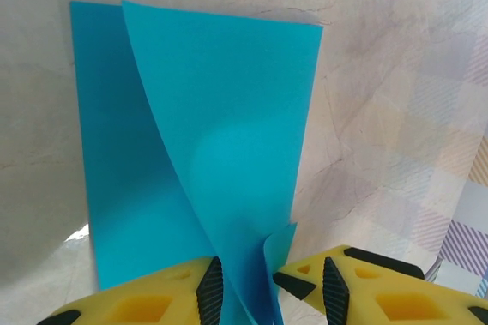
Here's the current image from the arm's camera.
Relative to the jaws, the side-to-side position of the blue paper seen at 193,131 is 1.0 inches left.
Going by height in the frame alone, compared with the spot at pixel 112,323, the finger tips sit higher.
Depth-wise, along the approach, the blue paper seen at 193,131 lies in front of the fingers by 1.2 inches.
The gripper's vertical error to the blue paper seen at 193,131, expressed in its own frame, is 1.2 inches up.
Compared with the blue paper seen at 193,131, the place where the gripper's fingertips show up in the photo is lower.
